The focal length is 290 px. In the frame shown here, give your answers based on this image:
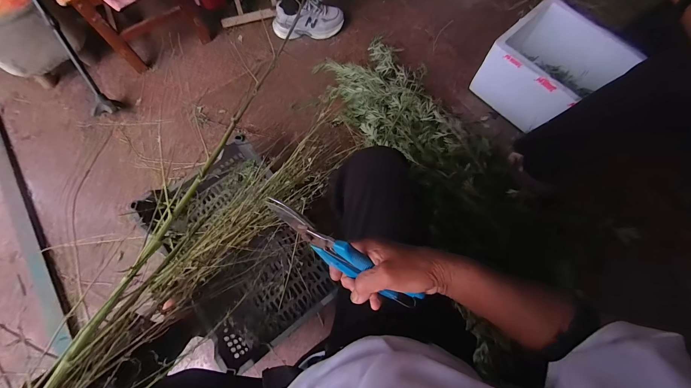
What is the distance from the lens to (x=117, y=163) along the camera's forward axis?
850 millimetres

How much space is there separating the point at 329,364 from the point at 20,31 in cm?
110.9

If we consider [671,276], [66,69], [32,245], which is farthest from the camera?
[66,69]

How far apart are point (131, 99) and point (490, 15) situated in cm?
114.9

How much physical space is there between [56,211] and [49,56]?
447mm

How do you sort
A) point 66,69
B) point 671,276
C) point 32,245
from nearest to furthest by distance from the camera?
point 671,276, point 32,245, point 66,69

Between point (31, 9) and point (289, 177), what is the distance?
789 millimetres

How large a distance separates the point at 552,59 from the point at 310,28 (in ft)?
2.412

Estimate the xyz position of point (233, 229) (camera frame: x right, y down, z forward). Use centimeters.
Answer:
(-25.9, 8.3, 67.7)

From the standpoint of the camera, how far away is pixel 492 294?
0.933ft

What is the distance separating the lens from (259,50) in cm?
98.5

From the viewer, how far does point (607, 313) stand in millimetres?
659

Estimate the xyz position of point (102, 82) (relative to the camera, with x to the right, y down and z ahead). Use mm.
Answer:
(-773, -354, 928)

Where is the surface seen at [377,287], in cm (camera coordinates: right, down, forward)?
(3.1, 9.0, 28.1)

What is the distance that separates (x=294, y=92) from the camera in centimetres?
93.4

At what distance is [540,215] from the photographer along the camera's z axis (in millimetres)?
694

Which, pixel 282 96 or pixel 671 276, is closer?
pixel 671 276

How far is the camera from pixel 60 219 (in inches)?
30.99

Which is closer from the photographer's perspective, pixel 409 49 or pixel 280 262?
pixel 280 262

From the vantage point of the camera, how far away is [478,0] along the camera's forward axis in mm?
946

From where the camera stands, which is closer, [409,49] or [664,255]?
[664,255]

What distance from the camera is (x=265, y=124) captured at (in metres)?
0.913

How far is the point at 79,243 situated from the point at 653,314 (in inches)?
53.41
